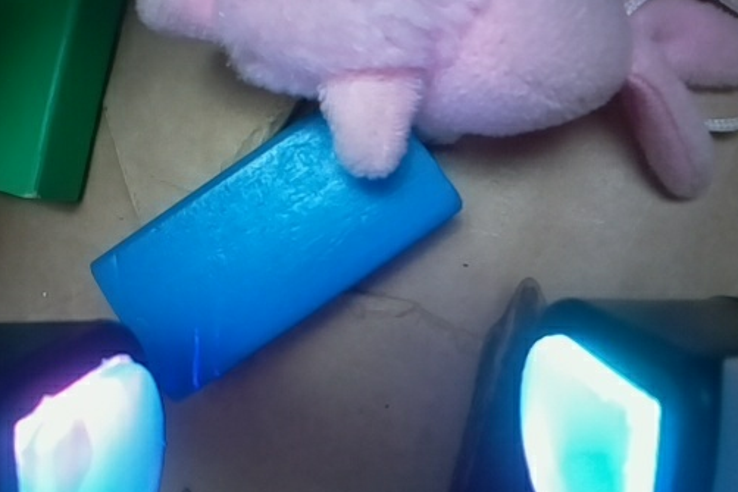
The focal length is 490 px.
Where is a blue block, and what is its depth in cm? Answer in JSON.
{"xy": [278, 247], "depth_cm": 8.3}
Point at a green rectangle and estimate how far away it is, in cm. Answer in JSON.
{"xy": [30, 56], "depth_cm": 10.2}
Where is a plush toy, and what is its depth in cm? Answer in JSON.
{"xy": [410, 12], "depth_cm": 6.2}
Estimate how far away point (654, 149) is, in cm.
7.8
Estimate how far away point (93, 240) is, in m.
0.111
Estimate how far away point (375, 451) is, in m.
0.095
